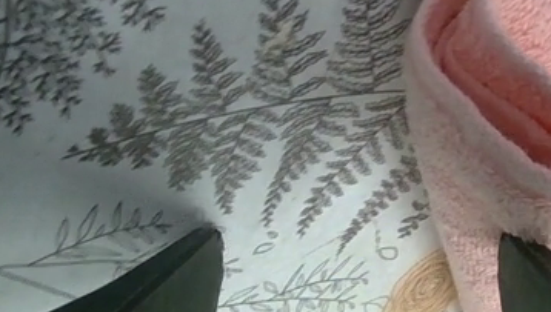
Q: Which of the two, point (31, 17) or point (202, 79), is further from the camera? Tell me briefly.
A: Point (202, 79).
Q: Can you tell how far point (150, 94) is from the camera? (Unit: centimetres) Tell me briefly.
A: Roughly 12 centimetres from the viewpoint.
Q: Let me know the depth of point (445, 179). (Unit: centimetres) Tell me briefly.
A: Roughly 15 centimetres.
